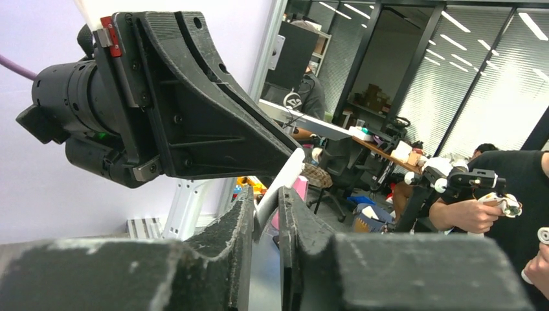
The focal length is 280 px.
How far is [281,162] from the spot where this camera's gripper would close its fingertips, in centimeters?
2.8

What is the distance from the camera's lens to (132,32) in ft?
0.50

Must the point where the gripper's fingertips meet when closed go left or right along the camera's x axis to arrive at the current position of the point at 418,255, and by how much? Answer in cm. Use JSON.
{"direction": "right", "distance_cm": 2.1}

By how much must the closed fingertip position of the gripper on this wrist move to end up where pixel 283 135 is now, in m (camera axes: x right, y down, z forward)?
(0.009, -0.031, 0.026)

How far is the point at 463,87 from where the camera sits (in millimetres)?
3611

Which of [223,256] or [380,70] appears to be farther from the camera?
[380,70]

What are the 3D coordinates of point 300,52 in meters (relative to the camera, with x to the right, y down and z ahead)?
(0.090, -0.356, 0.957)

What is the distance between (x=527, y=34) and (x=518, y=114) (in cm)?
93.6

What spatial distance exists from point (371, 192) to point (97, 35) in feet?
12.54

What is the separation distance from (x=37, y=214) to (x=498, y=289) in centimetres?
90.6

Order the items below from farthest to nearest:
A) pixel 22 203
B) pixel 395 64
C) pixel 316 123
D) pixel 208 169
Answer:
pixel 395 64
pixel 316 123
pixel 22 203
pixel 208 169

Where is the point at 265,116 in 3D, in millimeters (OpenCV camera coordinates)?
(-6, -25, 176)

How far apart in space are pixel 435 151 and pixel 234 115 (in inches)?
165.75

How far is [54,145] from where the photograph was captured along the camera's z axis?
64.4 cm

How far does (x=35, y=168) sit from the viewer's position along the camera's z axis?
2.110 ft

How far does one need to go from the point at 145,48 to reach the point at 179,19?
0.102ft

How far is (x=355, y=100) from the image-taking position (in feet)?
15.16

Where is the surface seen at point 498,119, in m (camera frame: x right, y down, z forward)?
(2.690, -0.441, 3.328)

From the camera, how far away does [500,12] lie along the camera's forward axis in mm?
3393

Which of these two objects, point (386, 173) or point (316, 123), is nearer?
point (316, 123)

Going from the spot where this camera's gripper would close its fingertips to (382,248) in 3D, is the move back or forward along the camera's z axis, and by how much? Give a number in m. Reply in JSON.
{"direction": "back", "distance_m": 0.115}

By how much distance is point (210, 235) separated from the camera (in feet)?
0.26

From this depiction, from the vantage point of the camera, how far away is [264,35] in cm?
77.3

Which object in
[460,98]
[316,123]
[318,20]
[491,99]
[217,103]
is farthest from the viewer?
[318,20]

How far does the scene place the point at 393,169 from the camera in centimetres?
389.1

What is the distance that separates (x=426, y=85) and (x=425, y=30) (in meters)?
0.77
